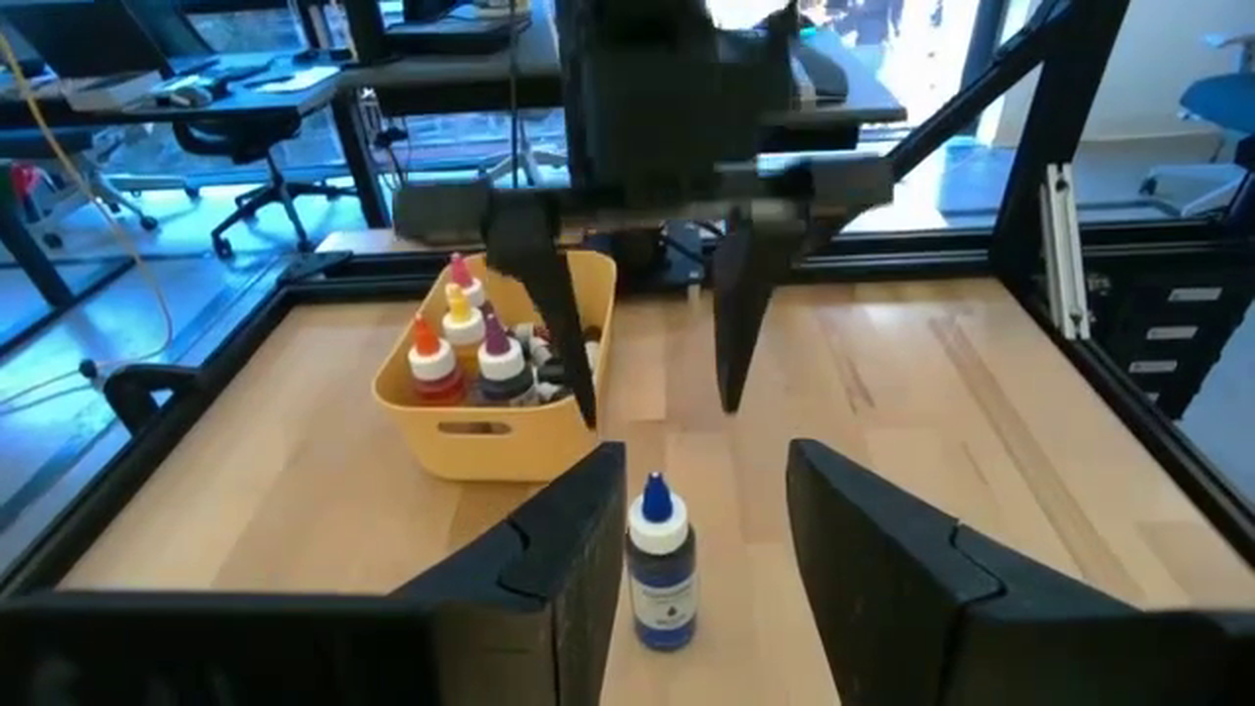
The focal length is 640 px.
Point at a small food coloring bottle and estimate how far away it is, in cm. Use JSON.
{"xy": [434, 361], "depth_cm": 39.6}
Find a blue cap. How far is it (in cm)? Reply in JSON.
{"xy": [655, 506], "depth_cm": 28.7}
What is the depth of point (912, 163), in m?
0.55
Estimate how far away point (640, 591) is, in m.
0.31
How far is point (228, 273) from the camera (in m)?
2.53
